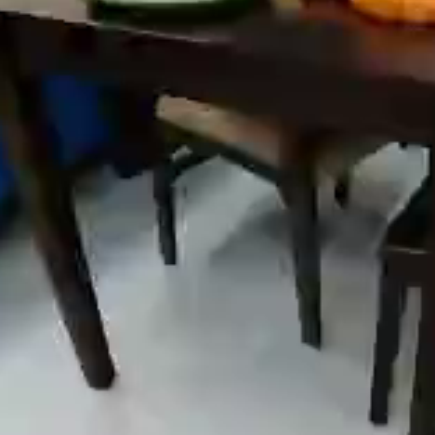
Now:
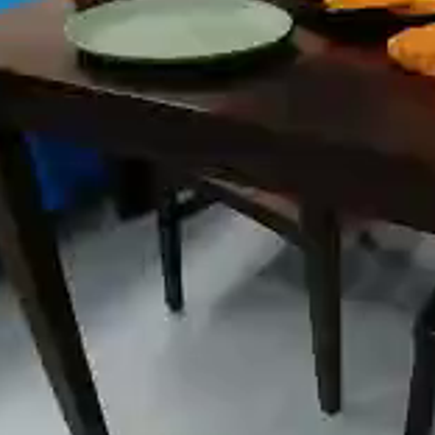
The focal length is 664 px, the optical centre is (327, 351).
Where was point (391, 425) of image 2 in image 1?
[367, 352]
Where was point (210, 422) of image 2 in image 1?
[203, 355]
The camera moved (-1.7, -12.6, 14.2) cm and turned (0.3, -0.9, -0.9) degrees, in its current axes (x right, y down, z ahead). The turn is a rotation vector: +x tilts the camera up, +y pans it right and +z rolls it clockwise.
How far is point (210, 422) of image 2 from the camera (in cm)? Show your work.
Match in image 1: (203, 355)
Lens distortion: small
With the camera's turn undone = (203, 355) rotated by (-0.3, 0.9, 0.9) degrees = (214, 357)
Shift in y = 357 - 422 = -65 px
Pixels from centre = 357 - 351 = 6 px
Depth = (focal length × move down - pixels from centre × move ahead) / shift = (664 × (-12.6) - 6 × 14.2) / (-65) = (-8366.4 - 85.2) / (-65) = -8451.6 / (-65) = 130.0 cm
